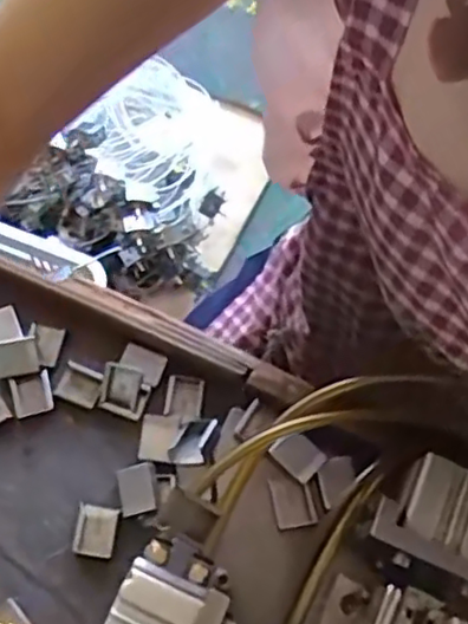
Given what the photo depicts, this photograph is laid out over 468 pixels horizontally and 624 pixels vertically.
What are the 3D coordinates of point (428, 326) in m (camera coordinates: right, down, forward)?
(0.090, 0.007, 0.357)

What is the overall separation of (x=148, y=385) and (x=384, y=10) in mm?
319

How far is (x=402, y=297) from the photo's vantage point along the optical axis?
0.357 metres

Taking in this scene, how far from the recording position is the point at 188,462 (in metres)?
0.497

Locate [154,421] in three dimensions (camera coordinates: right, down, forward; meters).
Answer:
(-0.057, 0.077, 0.517)

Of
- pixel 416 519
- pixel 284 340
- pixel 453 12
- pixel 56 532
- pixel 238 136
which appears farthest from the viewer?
pixel 238 136

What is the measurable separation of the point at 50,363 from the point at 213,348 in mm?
120

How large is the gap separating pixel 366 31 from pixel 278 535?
0.323 metres

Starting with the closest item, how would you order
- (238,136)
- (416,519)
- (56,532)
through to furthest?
(416,519), (56,532), (238,136)

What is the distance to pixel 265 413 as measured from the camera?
517mm

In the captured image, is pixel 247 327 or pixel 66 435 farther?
pixel 247 327

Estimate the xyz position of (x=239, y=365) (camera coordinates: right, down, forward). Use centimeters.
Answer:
(0.3, 3.8, 52.2)

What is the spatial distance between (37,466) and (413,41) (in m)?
0.375

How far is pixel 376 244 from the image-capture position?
0.349 m

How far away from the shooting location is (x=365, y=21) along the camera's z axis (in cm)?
28.2

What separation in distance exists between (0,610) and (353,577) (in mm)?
229

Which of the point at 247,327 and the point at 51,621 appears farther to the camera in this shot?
the point at 247,327

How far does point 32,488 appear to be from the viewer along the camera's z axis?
20.00 inches

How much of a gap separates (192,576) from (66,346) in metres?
0.194

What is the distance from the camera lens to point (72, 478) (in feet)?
1.686

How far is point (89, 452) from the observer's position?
51.9 cm

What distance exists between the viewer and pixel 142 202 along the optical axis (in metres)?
1.083

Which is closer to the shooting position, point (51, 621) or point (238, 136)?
point (51, 621)
